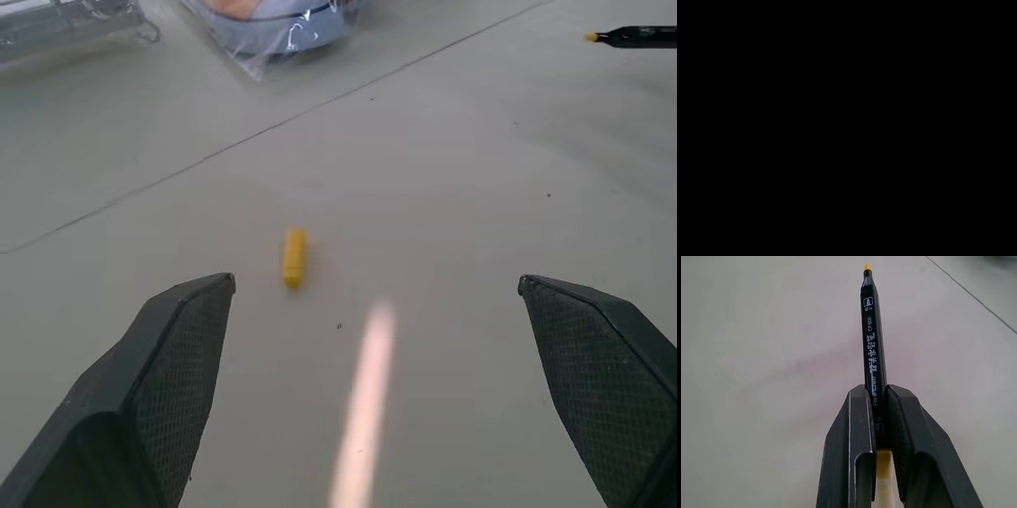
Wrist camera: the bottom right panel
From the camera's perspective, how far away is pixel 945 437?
63 millimetres

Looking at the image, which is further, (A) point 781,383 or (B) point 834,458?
(A) point 781,383

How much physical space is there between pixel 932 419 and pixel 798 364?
0.426 ft

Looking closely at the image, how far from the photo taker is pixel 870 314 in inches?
4.18

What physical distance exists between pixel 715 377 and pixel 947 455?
0.567ft

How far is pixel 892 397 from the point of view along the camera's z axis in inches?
3.18

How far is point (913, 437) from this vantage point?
6.1cm

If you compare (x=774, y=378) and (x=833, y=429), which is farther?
(x=774, y=378)

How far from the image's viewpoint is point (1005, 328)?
21.8 cm

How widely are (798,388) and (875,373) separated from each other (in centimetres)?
8.8

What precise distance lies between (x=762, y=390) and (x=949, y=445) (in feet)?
0.462

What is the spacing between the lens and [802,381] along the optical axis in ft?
0.551

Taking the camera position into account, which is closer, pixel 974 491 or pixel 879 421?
pixel 974 491

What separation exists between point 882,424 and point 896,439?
1.2 cm

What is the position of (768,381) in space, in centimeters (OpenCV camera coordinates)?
(-6.3, 0.0, 16.7)

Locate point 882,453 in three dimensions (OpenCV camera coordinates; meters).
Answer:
(0.014, 0.028, 0.081)

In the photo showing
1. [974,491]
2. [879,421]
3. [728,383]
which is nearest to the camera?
[974,491]

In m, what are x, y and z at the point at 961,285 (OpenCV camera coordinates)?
(0.135, -0.113, 0.240)

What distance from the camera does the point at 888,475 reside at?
8.2cm

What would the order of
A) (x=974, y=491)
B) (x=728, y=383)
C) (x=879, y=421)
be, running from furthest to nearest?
(x=728, y=383) > (x=879, y=421) > (x=974, y=491)

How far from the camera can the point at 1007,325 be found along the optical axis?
22.0 cm

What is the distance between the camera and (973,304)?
229mm

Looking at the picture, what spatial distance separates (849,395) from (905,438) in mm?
30
